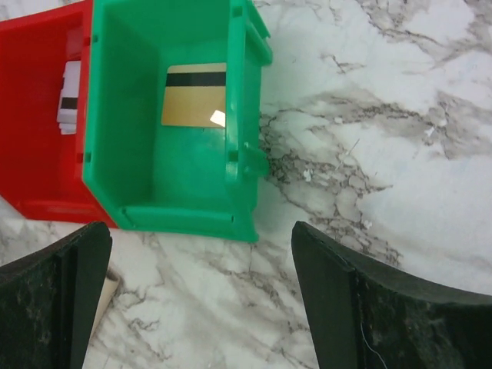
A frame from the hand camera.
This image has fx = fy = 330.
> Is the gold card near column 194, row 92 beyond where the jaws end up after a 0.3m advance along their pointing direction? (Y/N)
N
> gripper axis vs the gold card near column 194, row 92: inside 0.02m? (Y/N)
N
